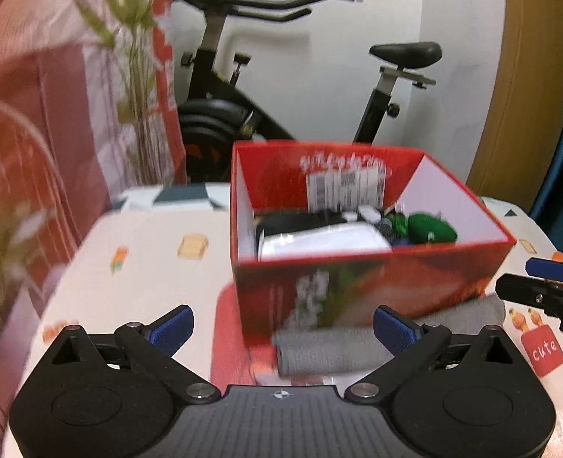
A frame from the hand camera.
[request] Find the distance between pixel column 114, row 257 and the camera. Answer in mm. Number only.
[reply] 356
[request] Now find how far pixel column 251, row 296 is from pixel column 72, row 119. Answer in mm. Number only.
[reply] 374
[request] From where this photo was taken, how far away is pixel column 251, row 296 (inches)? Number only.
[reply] 8.4
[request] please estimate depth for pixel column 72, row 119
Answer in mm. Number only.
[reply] 306
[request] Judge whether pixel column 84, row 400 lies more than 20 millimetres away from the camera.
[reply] Yes.
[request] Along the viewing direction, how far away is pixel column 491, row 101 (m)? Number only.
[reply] 0.540
